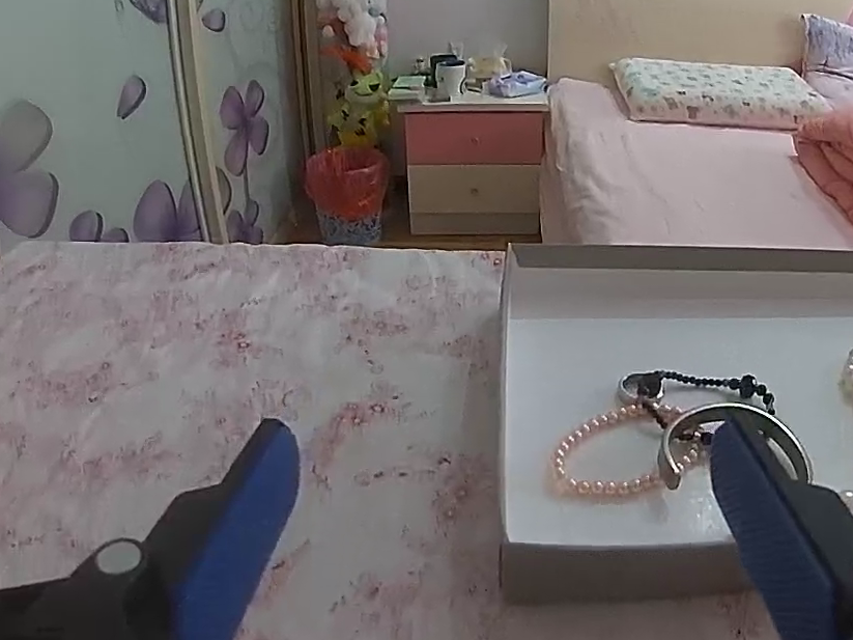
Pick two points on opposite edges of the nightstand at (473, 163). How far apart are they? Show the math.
True span ~ 45.5 cm
Edge pixels: (472, 92), (474, 233)
Span in the image = sqrt((474 - 472)**2 + (233 - 92)**2) = 141 px
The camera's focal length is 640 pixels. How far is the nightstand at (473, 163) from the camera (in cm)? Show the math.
Depth = focal length * true span / span in the image = 640 * 45.5 / 141 = 206.5 cm
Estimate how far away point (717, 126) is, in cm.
173.8
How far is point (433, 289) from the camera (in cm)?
37.9
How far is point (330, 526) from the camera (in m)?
0.221
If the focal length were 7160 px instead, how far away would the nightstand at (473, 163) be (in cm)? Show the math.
Depth = focal length * true span / span in the image = 7160 * 45.5 / 141 = 2310.5 cm
